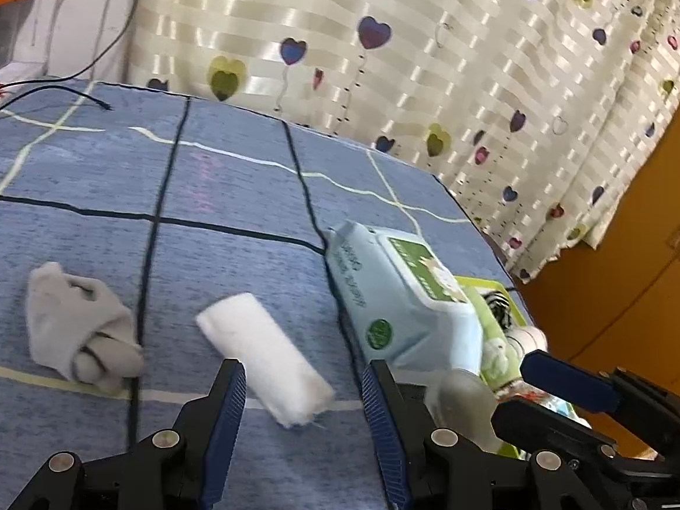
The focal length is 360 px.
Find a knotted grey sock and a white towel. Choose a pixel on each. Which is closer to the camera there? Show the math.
Knotted grey sock: pixel (80, 328), depth ≈ 16.2 cm
White towel: pixel (236, 325), depth ≈ 23.9 cm
Compare the depths: 16.2 < 23.9
Answer: knotted grey sock
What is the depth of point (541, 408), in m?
0.106
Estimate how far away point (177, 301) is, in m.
0.252
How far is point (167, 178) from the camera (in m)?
0.340
